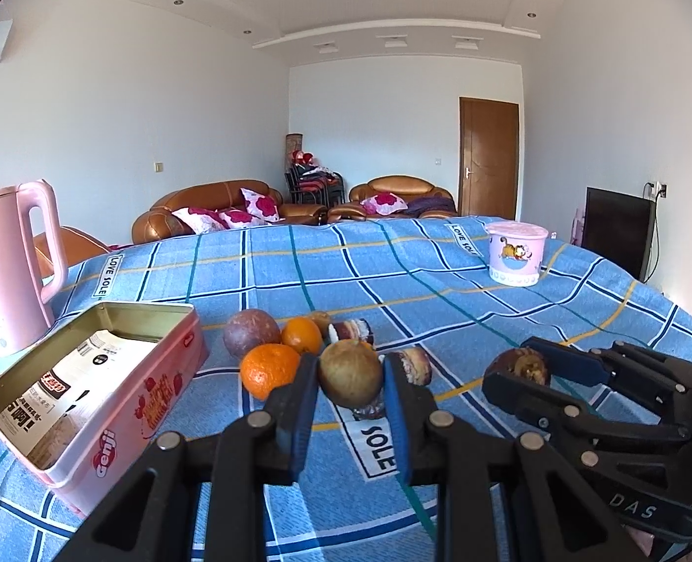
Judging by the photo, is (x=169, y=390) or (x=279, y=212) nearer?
(x=169, y=390)

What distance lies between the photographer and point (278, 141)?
13.305ft

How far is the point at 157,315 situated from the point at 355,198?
3.807m

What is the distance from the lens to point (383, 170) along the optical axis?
4.116 m

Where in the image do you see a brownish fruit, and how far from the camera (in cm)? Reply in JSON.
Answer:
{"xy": [350, 379], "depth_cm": 10.7}

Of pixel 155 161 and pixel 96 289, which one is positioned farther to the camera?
pixel 155 161

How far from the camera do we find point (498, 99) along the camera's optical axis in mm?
3336

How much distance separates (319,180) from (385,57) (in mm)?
2204

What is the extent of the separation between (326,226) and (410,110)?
161.29 inches

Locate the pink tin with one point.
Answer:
(87, 392)

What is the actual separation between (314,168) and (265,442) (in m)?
4.236

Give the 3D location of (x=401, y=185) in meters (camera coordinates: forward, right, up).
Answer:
(3.768, 0.719, 1.256)

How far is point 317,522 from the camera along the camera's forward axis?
0.111m

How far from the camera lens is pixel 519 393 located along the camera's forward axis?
11.4cm

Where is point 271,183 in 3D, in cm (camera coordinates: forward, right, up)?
(401.6, -105.8, 138.1)

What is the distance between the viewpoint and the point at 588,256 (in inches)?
14.45

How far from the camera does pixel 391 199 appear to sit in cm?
346.8

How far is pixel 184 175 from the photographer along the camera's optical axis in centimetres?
258.8

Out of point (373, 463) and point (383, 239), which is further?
point (383, 239)
